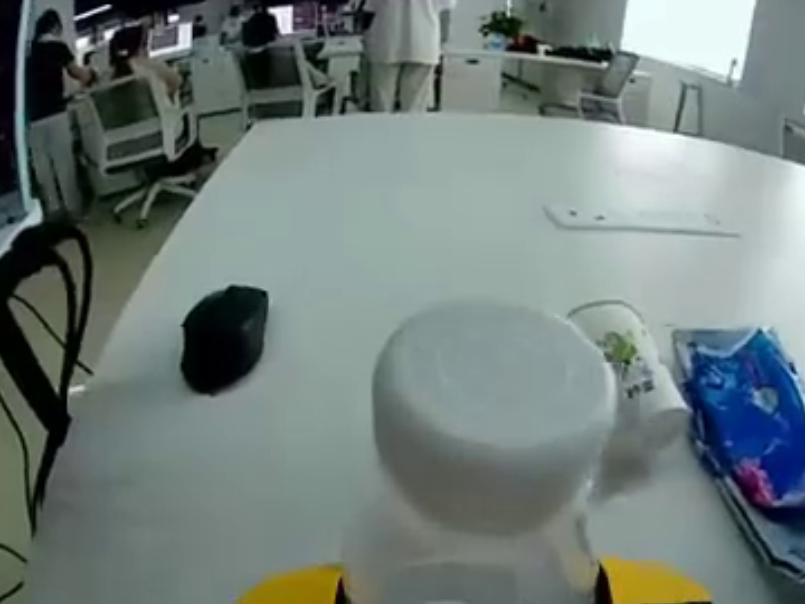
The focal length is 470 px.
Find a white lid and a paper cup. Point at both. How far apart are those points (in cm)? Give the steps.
White lid: pixel (493, 394), depth ≈ 5.7 cm
Paper cup: pixel (651, 417), depth ≈ 23.4 cm
Offset in the image plane ≈ 9.5 cm
Depth offset = 23.4 − 5.7 = 17.7 cm
Straight-line distance = √(offset in the image plane² + depth offset²) = √(9.5² + 17.7²) = 20.1 cm
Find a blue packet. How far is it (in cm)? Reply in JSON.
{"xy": [761, 423], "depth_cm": 26.4}
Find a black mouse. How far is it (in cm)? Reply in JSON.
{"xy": [224, 329], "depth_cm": 28.1}
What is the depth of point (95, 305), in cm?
153.7
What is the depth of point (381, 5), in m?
2.042
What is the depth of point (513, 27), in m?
3.067
